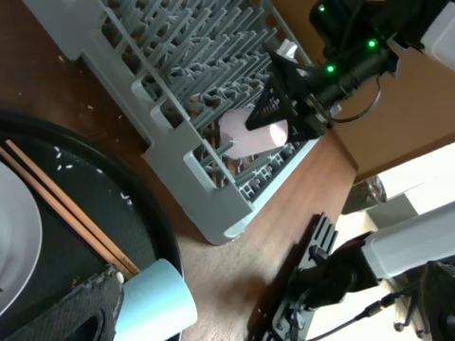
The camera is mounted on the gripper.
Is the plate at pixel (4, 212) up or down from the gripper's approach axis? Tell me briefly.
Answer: The gripper should go down.
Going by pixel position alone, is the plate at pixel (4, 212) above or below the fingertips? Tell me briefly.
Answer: The plate at pixel (4, 212) appears above the fingertips in the image.
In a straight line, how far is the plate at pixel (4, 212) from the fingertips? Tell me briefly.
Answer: About 315 millimeters from the plate.
